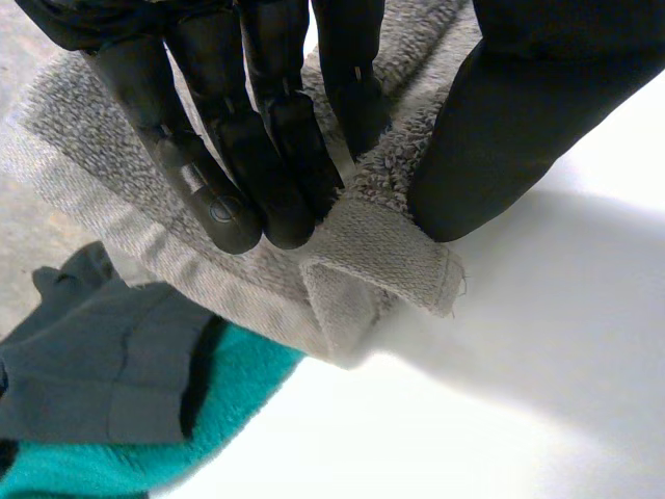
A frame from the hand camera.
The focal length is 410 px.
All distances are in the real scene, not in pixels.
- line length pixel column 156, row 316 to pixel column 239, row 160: 119 millimeters
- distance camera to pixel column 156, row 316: 202 millimeters
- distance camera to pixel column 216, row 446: 168 millimeters
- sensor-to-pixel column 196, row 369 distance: 182 millimeters
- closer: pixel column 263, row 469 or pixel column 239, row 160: pixel column 239, row 160
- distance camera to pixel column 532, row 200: 138 millimeters
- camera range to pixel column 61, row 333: 195 millimeters
